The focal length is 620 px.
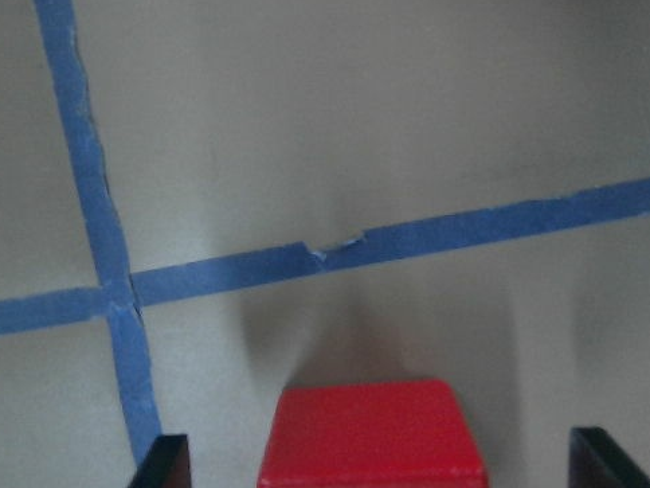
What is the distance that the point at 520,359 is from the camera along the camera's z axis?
0.18 meters

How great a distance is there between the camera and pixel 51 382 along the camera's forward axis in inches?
7.13

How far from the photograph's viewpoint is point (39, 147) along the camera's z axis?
0.559 feet

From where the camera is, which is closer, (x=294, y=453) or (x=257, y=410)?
(x=294, y=453)

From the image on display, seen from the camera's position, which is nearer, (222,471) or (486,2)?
(486,2)

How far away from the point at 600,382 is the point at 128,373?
0.438 feet

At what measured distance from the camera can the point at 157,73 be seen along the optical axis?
0.17 m

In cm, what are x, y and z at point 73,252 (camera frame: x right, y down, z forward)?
(-7.0, 0.2, 17.5)

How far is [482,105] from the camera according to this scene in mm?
165

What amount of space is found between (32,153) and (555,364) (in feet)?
0.51

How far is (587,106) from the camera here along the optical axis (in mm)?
165

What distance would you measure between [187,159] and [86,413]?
0.260 feet

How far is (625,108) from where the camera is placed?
164mm

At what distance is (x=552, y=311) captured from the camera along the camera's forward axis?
174 mm

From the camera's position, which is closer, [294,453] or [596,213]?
[294,453]

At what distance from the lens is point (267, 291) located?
17.5cm

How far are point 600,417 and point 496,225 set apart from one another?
0.207ft

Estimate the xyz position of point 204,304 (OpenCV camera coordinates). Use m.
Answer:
(-0.034, 0.017, 0.176)

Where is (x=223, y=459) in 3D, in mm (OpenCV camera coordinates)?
(-29, 62, 183)

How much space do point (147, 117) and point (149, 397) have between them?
0.08 m

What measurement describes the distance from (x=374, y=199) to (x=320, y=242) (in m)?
0.02
